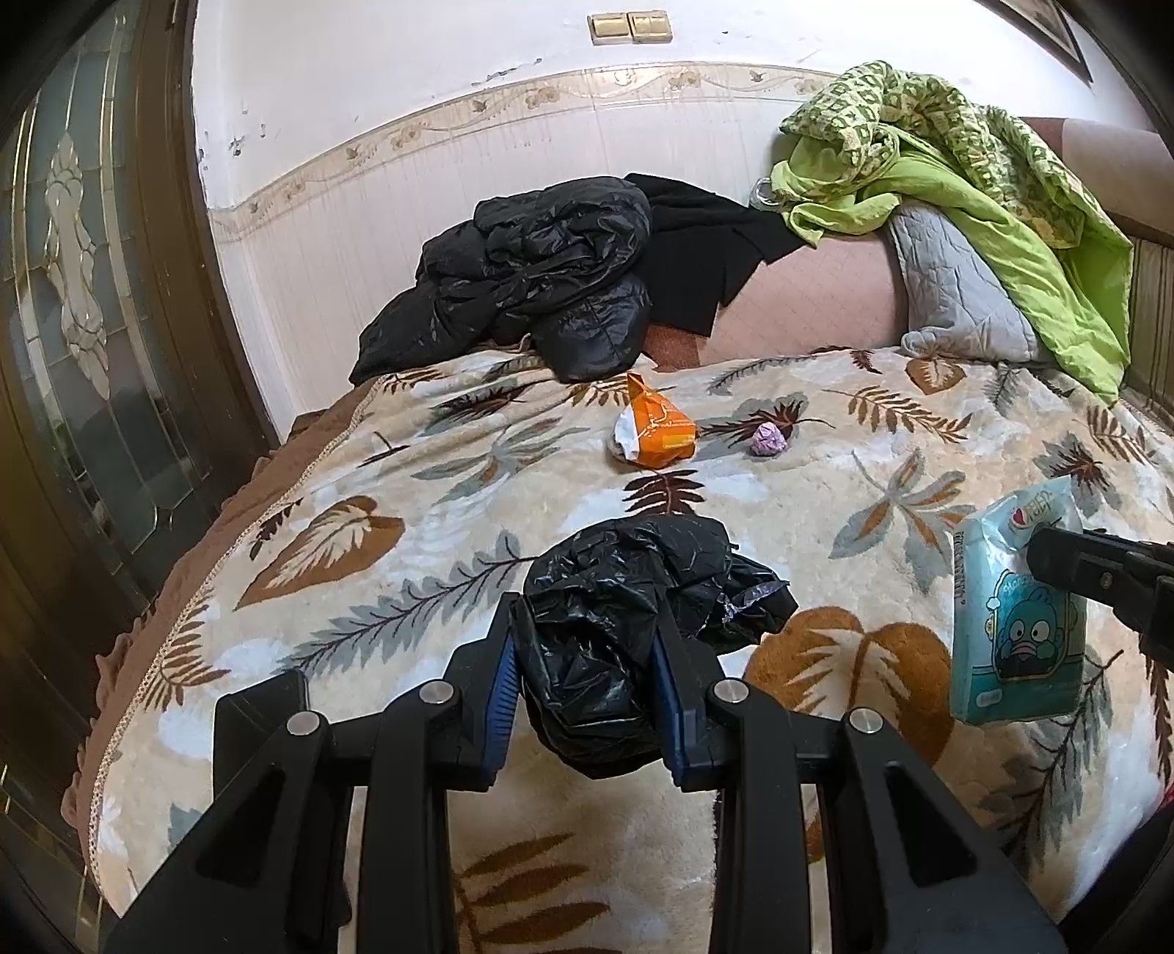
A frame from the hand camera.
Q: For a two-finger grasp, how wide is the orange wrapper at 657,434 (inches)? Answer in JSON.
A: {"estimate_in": 2.6}
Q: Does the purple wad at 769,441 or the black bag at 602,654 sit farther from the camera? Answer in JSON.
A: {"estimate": "purple wad"}
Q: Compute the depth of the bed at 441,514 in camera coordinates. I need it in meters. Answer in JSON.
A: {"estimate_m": 0.366}
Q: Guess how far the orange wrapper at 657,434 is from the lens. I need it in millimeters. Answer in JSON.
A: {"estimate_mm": 354}
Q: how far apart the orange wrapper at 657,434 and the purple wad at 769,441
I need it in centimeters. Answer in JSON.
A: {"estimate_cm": 9.6}
